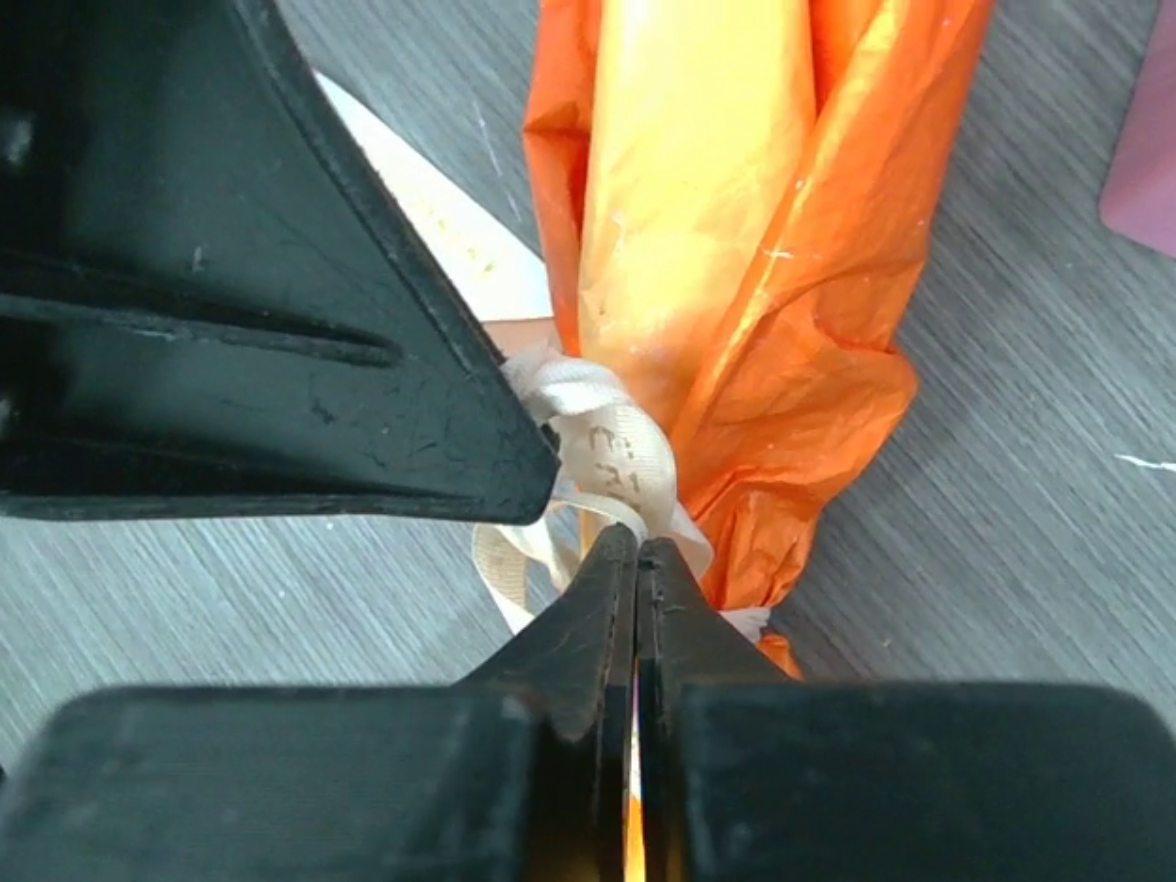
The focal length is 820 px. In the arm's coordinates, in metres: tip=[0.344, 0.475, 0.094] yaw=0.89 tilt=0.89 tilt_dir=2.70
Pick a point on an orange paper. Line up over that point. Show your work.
Orange paper: pixel (741, 123)
Where the gripper would land: (718, 510)
Error right in the picture ~ 0.019 m
Error up in the picture ~ 0.075 m
Picture right, in the arm's axes = (cos(yaw), sin(yaw)) = (cos(0.89), sin(0.89)) = (0.629, 0.777)
Picture up, in the arm's axes = (-sin(yaw), cos(yaw)) = (-0.777, 0.629)
Move = error right * picture right + error up * picture up = 0.019 * (0.629, 0.777) + 0.075 * (-0.777, 0.629) = (-0.046, 0.062) m
Target = tip + move = (0.344, 0.475) + (-0.046, 0.062) = (0.298, 0.537) m
Length of the move = sqrt((-0.046)**2 + 0.062**2) = 0.077 m
Lined up already (within 0.02 m)? 0.077 >= 0.02, so no
